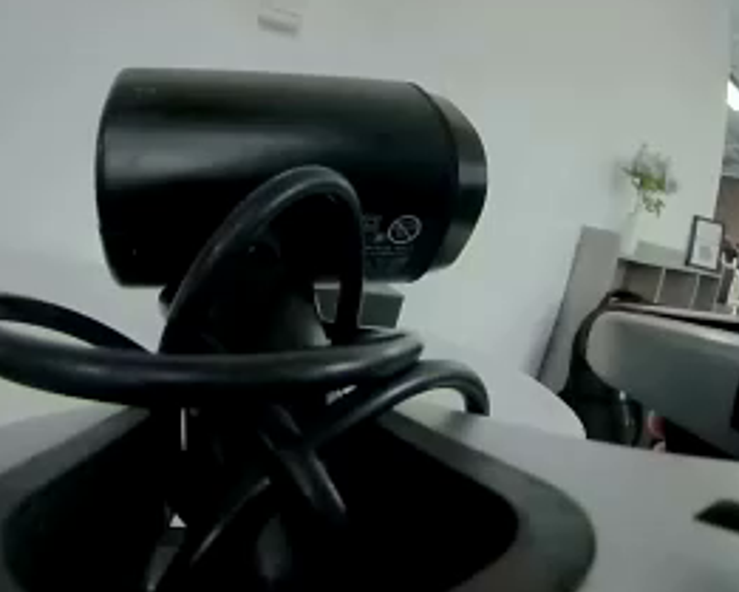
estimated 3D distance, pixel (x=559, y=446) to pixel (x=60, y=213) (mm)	835
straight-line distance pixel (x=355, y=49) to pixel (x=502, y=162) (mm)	495
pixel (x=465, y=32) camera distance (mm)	914
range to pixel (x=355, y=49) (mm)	802
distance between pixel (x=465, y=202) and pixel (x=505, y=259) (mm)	1115
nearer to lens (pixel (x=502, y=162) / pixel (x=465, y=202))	pixel (x=465, y=202)
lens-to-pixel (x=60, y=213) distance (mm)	645
